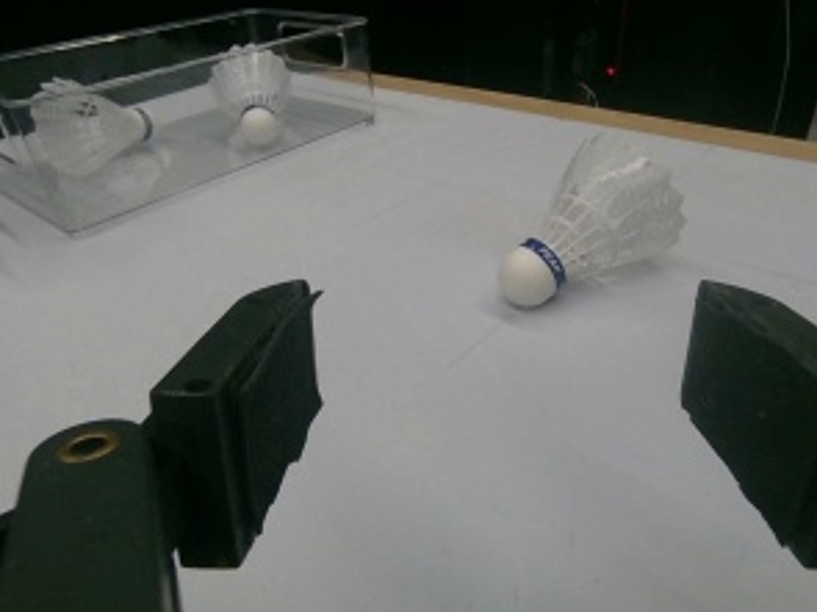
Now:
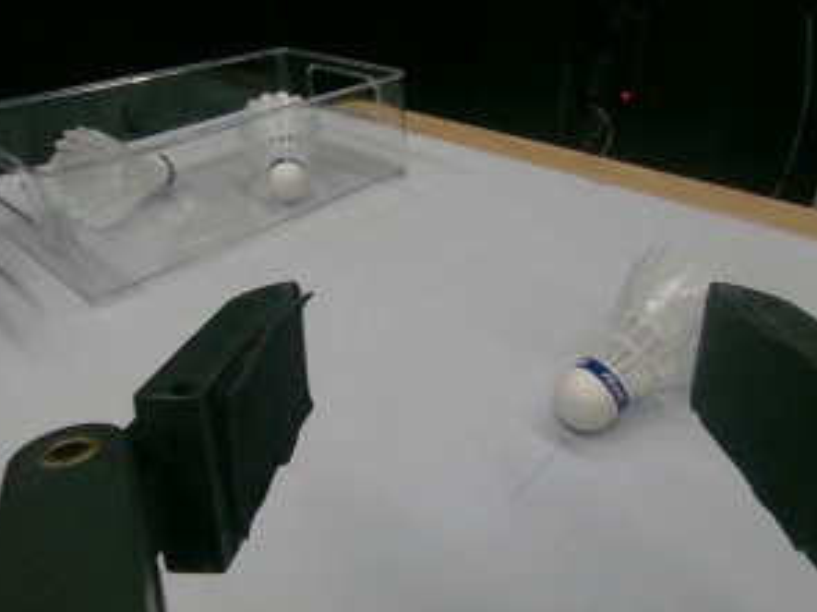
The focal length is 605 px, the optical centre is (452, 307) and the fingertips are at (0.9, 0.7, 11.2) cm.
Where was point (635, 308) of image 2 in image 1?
[570, 191]
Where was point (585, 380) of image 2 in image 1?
[526, 258]
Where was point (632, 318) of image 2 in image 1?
[566, 199]
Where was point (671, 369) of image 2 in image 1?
[604, 246]
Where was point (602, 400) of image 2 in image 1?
[541, 275]
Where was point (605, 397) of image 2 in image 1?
[543, 272]
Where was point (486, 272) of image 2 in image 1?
[445, 193]
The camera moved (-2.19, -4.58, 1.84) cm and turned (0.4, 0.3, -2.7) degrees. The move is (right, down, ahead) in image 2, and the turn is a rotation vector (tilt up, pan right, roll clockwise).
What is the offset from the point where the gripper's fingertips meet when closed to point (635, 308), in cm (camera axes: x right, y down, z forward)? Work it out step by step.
Match in image 1: (570, 191)
Lens distortion: small
Without the rotation = (570, 191) rotated by (-0.4, -0.3, 2.7) degrees = (572, 201)
Disparity in y = 201 - 308 = -107 px
Pixels from centre = 201 - 307 = -106 px
Depth = (focal length · move down - pixels from centre · move ahead) / disparity = (605 · (-4.58) - (-106) · 1.84) / (-107) = (-2770.9 - (-195.04)) / (-107) = -2575.86 / (-107) = 24.1 cm
Right of the camera = (x - centre x) · depth / focal length = (635 - 452) · 24.1 / 605 = 7.3 cm
Down from the camera = (y - centre y) · depth / focal length = (308 - 307) · 24.1 / 605 = 0.0 cm
From the fingertips = (right, down, depth) - fingertips = (7.3, 0.0, 24.1) - (0.9, 0.7, 11.2) = (6.4, -0.7, 12.9) cm
Between the fingers? no
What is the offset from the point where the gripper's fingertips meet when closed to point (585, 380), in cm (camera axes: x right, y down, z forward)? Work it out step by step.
Match in image 1: (526, 258)
Lens distortion: small
Without the rotation = (526, 258) rotated by (-0.4, -0.3, 2.7) degrees = (525, 266)
Disparity in y = 266 - 380 = -114 px
Pixels from centre = 266 - 307 = -41 px
Depth = (focal length · move down - pixels from centre · move ahead) / disparity = (605 · (-4.58) - (-41) · 1.84) / (-114) = (-2770.9 - (-75.44)) / (-114) = -2695.46 / (-114) = 23.6 cm
Right of the camera = (x - centre x) · depth / focal length = (585 - 452) · 23.6 / 605 = 5.2 cm
Down from the camera = (y - centre y) · depth / focal length = (380 - 307) · 23.6 / 605 = 2.8 cm
From the fingertips = (right, down, depth) - fingertips = (5.2, 2.8, 23.6) - (0.9, 0.7, 11.2) = (4.3, 2.1, 12.4) cm
Between the fingers? no
